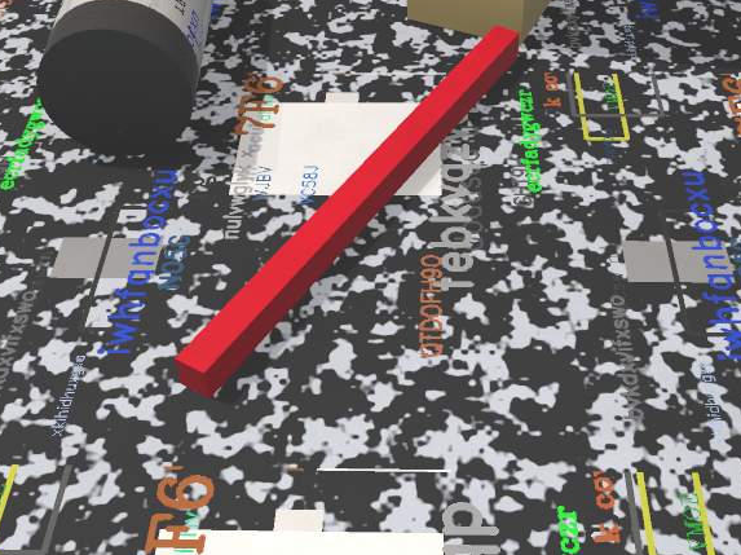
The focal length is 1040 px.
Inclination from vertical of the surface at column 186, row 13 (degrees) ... 28 deg
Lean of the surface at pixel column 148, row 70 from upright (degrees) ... 0 deg
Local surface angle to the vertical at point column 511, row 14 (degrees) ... 0 deg
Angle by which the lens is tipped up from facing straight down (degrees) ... 44 deg
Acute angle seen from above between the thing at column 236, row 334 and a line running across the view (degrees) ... 58 deg
